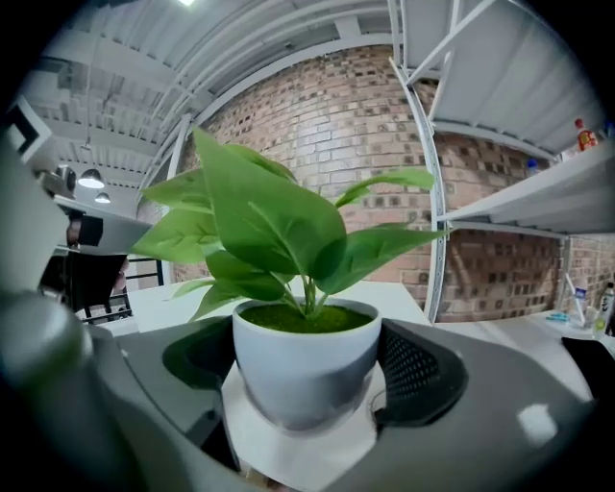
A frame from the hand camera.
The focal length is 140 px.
Can you tell me which is farther away, pixel <218, 128> or the small white pot?

Pixel <218, 128>.

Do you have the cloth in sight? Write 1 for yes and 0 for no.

0

Could you estimate how far pixel <347, 159> is from the camera?

0.587 meters.

